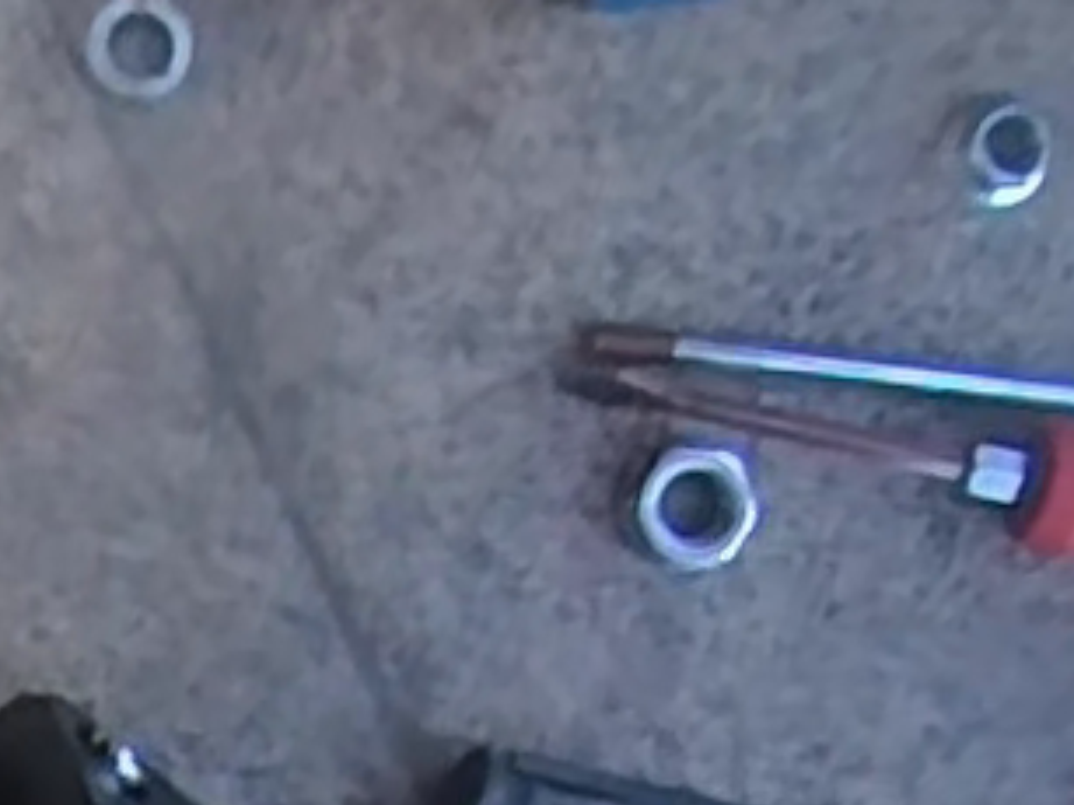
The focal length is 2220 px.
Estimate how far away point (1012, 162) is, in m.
0.462
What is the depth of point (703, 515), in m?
0.454
